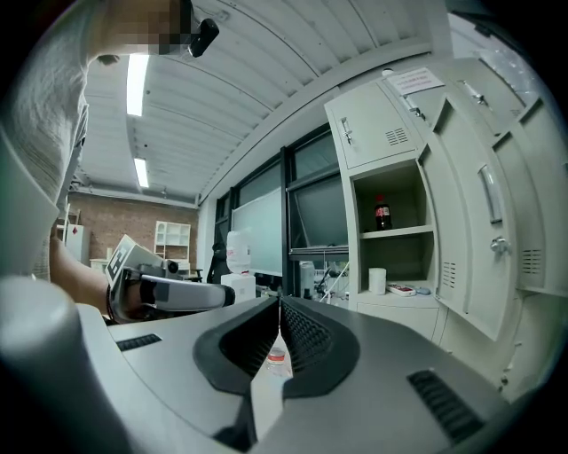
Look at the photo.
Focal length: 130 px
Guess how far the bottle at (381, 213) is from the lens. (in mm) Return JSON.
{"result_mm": 459}
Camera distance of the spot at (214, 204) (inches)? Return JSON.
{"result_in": 133.4}
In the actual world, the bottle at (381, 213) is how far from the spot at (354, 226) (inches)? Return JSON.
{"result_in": 6.2}
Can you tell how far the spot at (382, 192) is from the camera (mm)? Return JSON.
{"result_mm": 578}
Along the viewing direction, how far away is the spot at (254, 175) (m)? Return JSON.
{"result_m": 2.349}
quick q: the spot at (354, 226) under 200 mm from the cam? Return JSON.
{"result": false}
